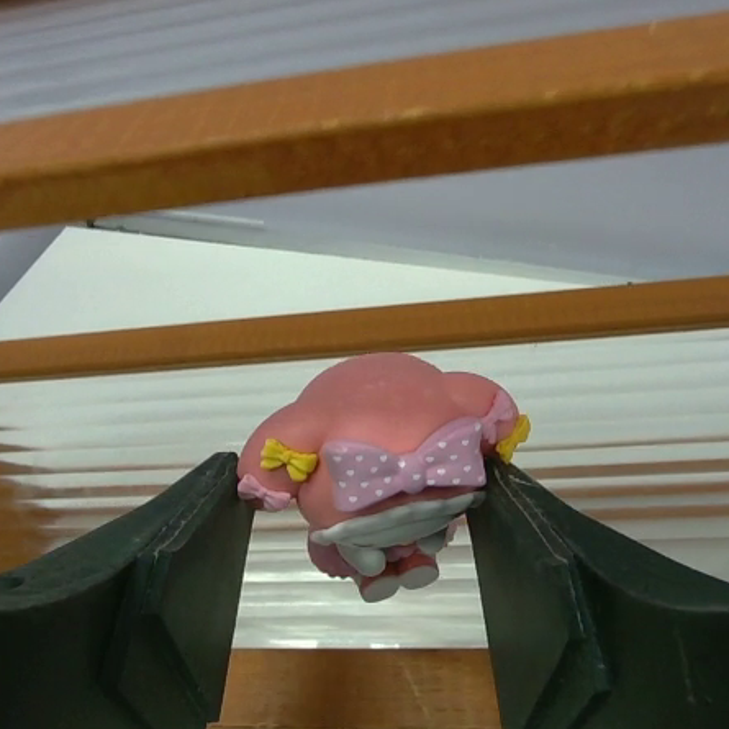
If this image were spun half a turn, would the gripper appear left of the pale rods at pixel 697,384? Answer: no
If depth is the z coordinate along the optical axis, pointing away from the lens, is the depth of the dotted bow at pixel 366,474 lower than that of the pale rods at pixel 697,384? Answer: yes
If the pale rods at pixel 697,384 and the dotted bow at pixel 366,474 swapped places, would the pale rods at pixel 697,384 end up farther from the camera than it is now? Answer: no
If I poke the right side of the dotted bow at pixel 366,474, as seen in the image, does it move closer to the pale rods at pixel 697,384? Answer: no
